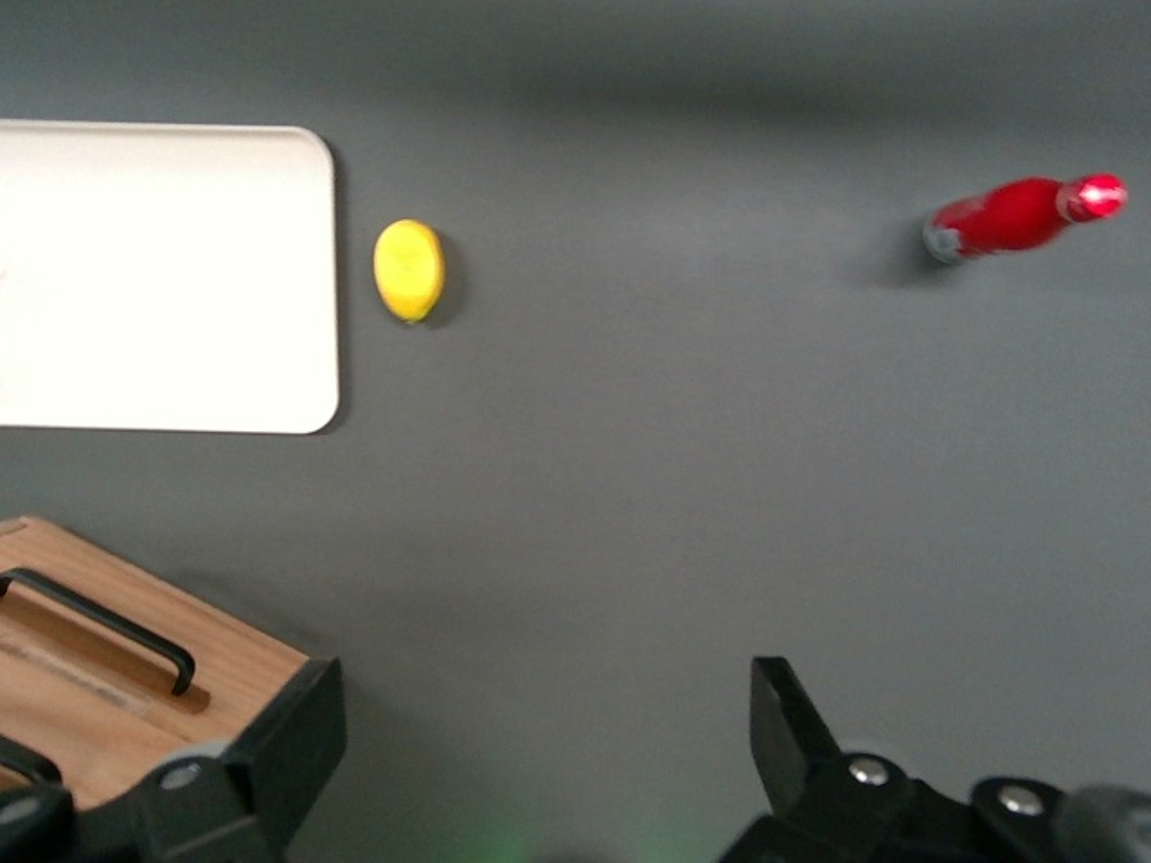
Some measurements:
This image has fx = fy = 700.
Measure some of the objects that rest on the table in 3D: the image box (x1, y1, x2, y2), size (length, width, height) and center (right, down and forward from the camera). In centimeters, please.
red bottle: [923, 174, 1128, 262], [4.8, 4.4, 18.0], [32.2, -15.9, 52.2] cm

